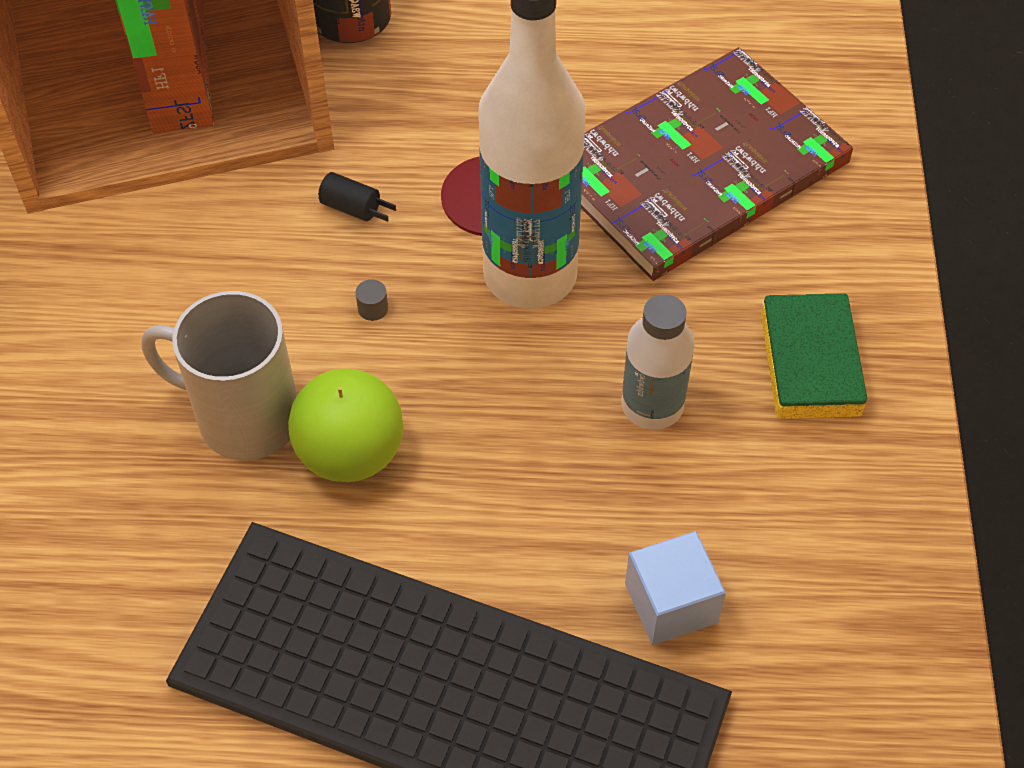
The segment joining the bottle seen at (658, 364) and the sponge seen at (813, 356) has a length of 14.6cm.
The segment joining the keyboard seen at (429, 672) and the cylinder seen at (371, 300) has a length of 31.2cm.
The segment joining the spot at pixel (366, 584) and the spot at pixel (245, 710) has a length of 11.8cm.
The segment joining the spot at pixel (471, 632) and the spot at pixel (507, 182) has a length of 31.9cm.
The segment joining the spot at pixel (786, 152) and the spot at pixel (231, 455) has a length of 52.2cm.
